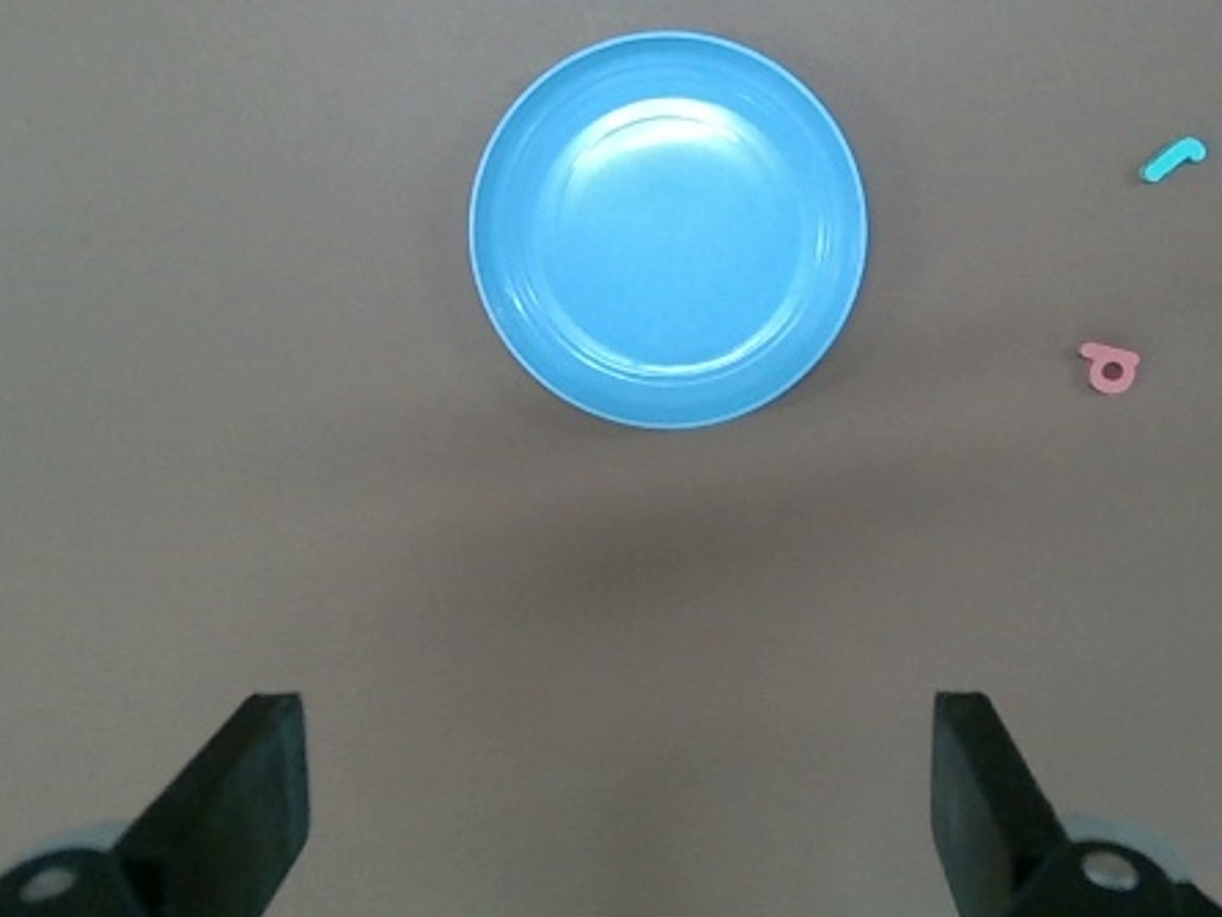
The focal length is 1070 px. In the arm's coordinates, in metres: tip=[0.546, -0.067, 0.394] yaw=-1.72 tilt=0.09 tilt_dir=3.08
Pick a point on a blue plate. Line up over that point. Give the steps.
Blue plate: at (665, 226)
Where the gripper would land: (663, 301)
Gap right in the image ~ 0.002 m
Gap up in the image ~ 0.039 m
Image right, in the arm's axes = (cos(yaw), sin(yaw)) = (cos(-1.72), sin(-1.72)) = (-0.149, -0.989)
Image up, in the arm's axes = (-sin(yaw), cos(yaw)) = (0.989, -0.149)
Move = gap right * image right + gap up * image up = 0.002 * (-0.149, -0.989) + 0.039 * (0.989, -0.149) = (0.038, -0.008) m
Goal = tip + move = (0.546, -0.067) + (0.038, -0.008) = (0.584, -0.075) m
Length of the move = sqrt(0.038**2 + (-0.008)**2) = 0.039 m
Lined up before the move (within 0.02 m)? 0.039 >= 0.02, so no
